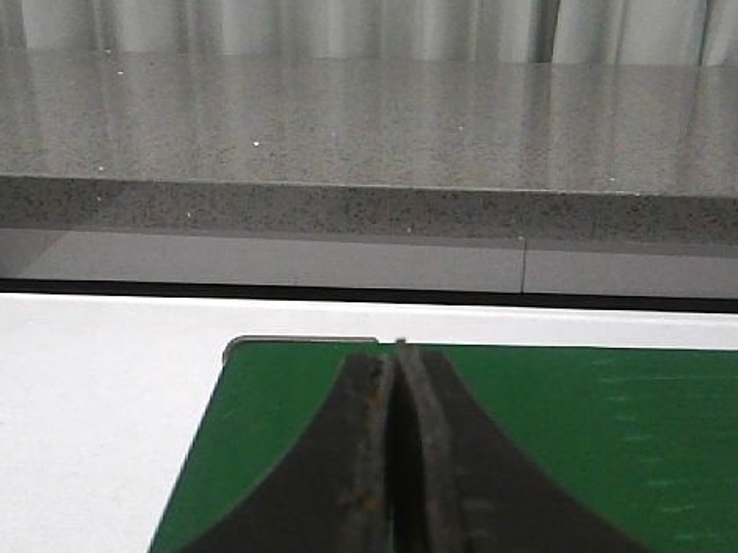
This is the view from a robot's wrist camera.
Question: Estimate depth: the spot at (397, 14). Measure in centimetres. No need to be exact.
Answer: 111

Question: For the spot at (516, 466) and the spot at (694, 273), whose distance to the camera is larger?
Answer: spot at (694, 273)

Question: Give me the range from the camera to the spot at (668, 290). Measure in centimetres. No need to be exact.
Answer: 59

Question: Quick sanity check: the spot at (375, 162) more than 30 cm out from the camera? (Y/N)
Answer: Y

